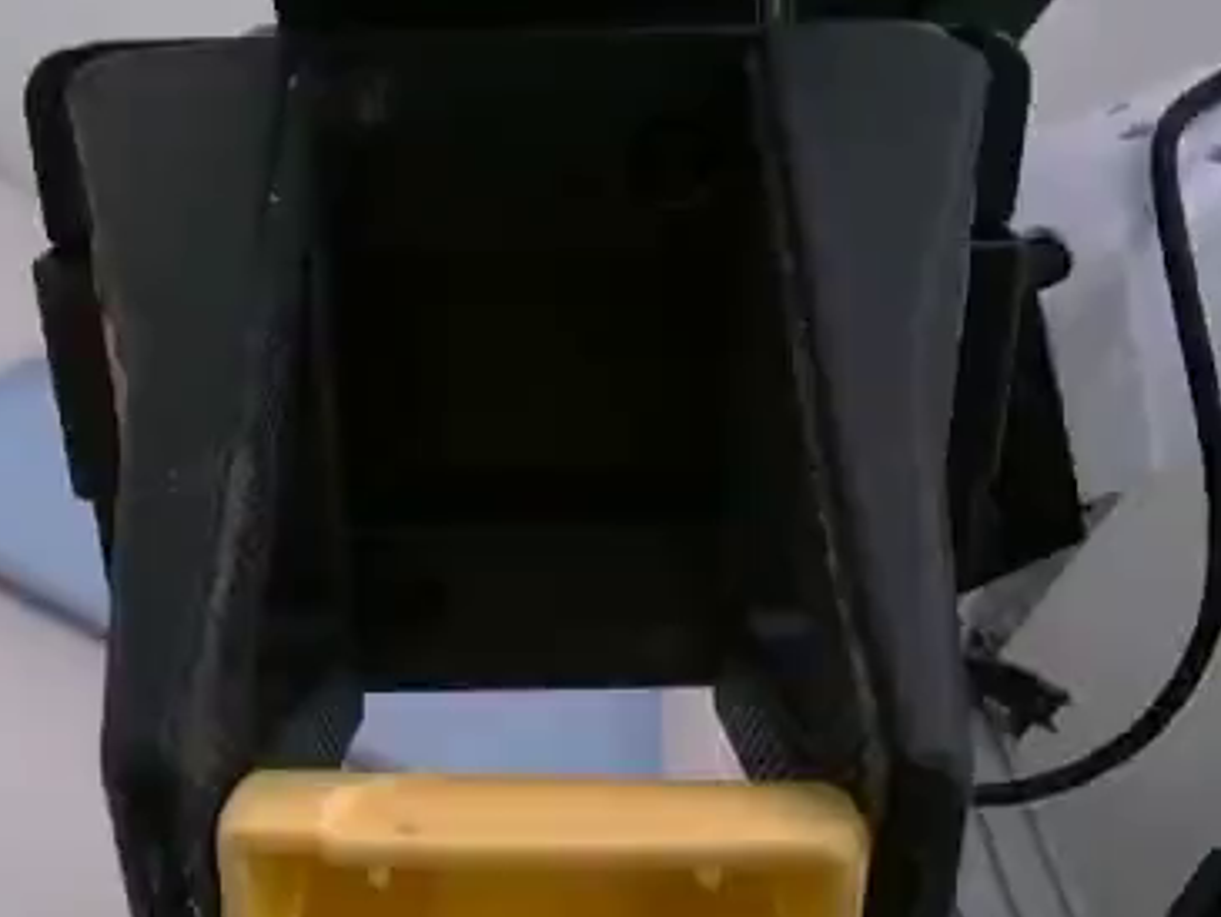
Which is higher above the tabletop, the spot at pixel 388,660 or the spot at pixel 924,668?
The spot at pixel 924,668
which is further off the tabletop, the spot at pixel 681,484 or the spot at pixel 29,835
The spot at pixel 681,484
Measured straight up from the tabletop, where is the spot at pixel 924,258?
31.3 centimetres
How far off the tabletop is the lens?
32.1 centimetres
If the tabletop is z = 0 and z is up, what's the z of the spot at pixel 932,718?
29.8 centimetres
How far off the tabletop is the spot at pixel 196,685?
28.2 centimetres
